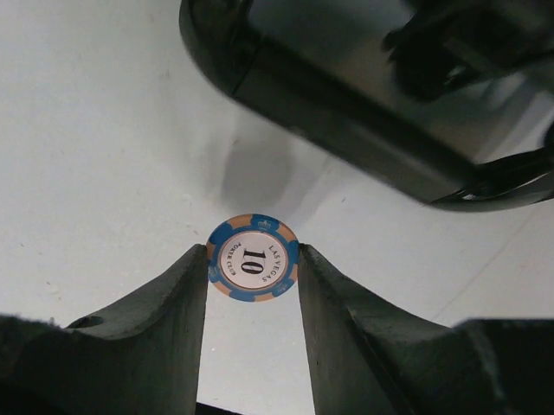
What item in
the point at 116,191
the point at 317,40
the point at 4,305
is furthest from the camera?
the point at 4,305

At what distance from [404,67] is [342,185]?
2.49 inches

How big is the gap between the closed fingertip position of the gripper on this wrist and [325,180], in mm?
44

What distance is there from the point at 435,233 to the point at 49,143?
0.17 meters

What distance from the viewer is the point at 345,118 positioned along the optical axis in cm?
12.8

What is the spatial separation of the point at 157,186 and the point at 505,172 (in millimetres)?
132

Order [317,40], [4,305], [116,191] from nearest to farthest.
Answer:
[317,40], [116,191], [4,305]

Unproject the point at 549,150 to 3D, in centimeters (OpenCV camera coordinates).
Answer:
(8.2, -1.7, 11.7)

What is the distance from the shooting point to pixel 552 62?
92 millimetres

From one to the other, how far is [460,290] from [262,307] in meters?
0.10

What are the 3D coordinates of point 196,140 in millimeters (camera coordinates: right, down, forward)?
(-33, -27, 148)

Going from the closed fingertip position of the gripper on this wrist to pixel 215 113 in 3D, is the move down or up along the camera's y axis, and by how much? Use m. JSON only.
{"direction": "up", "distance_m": 0.054}

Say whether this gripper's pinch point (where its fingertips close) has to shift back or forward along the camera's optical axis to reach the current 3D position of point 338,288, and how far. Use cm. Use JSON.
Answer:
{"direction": "back", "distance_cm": 5.1}

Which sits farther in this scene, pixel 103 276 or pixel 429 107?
pixel 103 276

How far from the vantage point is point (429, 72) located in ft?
0.35

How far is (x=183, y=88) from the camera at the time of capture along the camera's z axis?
13.9 cm

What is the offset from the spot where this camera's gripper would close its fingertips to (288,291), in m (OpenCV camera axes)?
(0.016, 0.025, 0.038)

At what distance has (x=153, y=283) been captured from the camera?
9.9 cm

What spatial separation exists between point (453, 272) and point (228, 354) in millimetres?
125

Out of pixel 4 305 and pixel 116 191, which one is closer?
pixel 116 191

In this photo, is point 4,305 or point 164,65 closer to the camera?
point 164,65

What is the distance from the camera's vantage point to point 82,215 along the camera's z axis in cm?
16.0

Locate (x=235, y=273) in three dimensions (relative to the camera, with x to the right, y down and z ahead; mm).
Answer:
(-16, 25, 141)

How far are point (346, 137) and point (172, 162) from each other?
70mm

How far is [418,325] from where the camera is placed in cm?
7.1

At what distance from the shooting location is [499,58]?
0.307ft

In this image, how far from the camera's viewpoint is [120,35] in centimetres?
12.9
